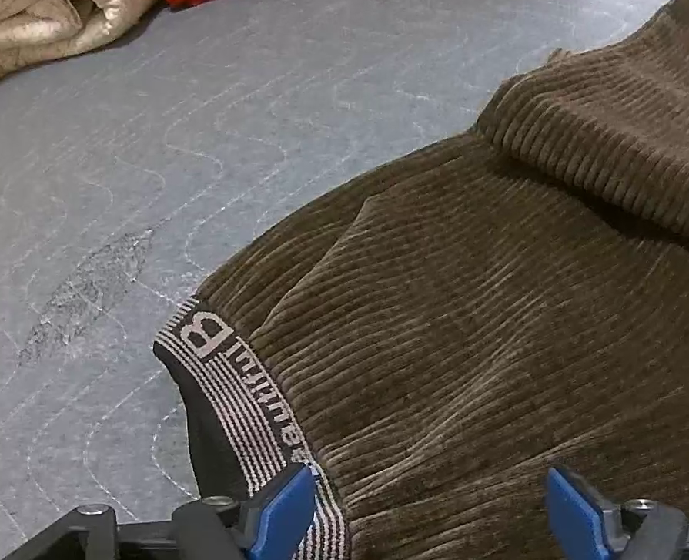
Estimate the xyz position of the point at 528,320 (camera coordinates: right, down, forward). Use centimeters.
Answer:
(9.6, 2.0, 28.7)

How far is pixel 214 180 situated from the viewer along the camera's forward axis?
0.454 meters

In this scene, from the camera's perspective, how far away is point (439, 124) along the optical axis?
16.96 inches

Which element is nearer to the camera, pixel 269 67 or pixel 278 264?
pixel 278 264

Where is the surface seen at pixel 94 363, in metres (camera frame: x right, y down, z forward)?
(-0.176, 0.054, 0.369)

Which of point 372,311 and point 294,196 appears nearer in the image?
point 372,311

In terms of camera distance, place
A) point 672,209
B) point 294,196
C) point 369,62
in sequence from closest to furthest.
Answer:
point 672,209 < point 294,196 < point 369,62

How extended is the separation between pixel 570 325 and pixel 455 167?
148 millimetres

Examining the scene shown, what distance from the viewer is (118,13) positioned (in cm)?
68.6

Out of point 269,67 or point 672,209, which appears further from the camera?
point 269,67

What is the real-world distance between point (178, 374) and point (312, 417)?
86 millimetres

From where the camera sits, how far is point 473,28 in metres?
0.517

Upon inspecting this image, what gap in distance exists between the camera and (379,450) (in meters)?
0.261

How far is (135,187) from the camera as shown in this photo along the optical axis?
1.575 feet

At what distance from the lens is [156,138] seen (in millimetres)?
523

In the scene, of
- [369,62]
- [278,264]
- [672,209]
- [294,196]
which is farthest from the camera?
[369,62]

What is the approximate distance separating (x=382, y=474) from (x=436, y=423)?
0.036m

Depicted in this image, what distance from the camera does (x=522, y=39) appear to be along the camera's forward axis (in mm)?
488

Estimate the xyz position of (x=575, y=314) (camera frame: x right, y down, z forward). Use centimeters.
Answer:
(12.0, 1.7, 28.1)

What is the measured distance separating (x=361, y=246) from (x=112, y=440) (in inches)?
7.72

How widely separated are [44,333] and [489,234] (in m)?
0.335

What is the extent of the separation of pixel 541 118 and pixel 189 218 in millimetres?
267

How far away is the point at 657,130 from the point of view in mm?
326
